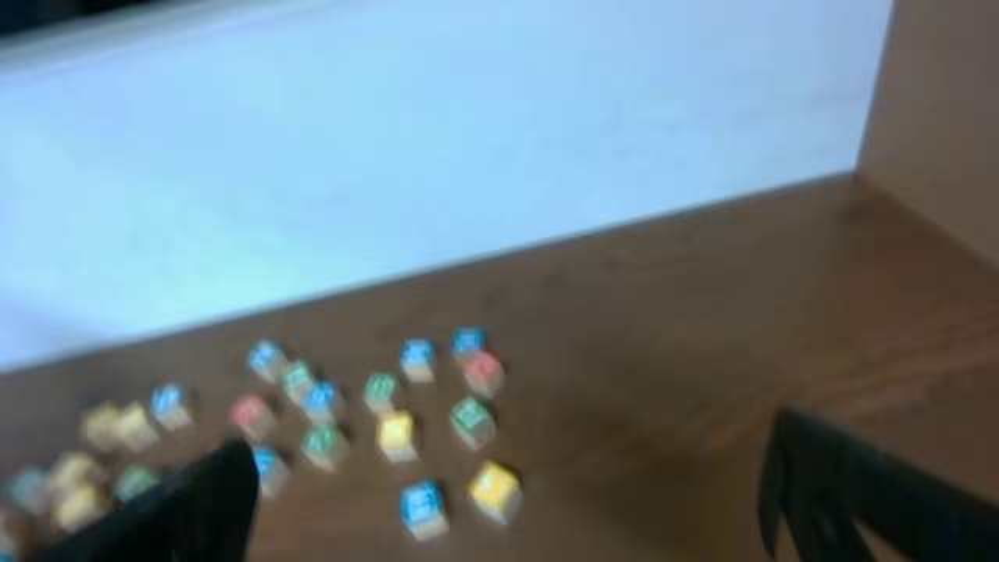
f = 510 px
Is the width of the yellow block seen at 494,484 small enough for fingers that open to 20 millimeters? Return a boolean.

false

What should the robot do to move the yellow block seen at 494,484 to where the blue block seen at 422,497 is? Give the distances along the camera's left/right, up/down and forward/back. No need to be exact.

left: 62 millimeters, down: 12 millimeters and forward: 2 millimeters

Is the blue block seen at 422,497 too wide to fit in the gripper, which opens to 10 millimeters? Return a boolean.

true

